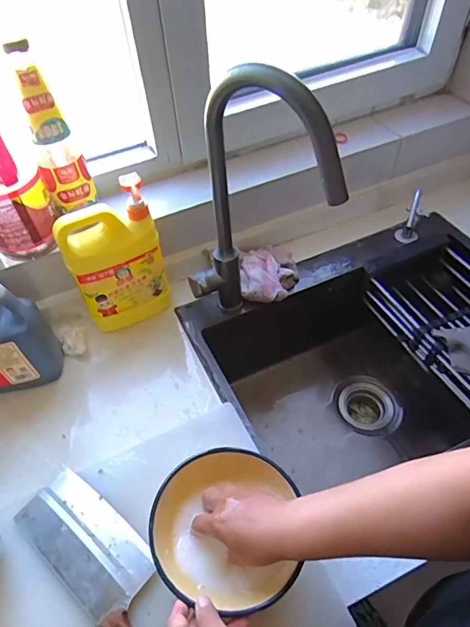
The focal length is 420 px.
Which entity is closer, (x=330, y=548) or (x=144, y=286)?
(x=330, y=548)

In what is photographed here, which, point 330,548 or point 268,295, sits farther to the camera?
point 268,295

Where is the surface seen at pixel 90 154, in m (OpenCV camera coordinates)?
(-0.279, -0.304, 0.823)

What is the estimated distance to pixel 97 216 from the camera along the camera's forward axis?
0.621m

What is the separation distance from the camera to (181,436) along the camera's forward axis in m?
0.610

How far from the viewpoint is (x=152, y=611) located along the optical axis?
462mm

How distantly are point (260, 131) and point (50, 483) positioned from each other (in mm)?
695

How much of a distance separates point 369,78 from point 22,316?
70.9 centimetres

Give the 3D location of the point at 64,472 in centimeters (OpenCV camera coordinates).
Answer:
(-24.1, 22.4, 57.5)

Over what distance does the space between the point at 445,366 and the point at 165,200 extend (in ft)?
1.963

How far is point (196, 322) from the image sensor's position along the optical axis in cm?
76.5

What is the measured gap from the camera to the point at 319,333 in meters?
0.932

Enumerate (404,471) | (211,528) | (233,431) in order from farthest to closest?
(233,431), (211,528), (404,471)

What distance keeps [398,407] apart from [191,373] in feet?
1.464

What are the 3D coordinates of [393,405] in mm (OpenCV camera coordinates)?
(320, 188, 862)

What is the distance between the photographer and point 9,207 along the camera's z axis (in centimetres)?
61.1

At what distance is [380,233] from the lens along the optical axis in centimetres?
89.3

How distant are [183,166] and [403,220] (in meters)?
0.462

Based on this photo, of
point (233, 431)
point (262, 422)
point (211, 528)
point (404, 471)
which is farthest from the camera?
point (262, 422)

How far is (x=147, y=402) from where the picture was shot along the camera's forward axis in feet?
2.163

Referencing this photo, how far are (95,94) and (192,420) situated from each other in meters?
0.579

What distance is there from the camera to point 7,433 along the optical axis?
643 mm

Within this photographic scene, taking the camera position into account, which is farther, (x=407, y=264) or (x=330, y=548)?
(x=407, y=264)
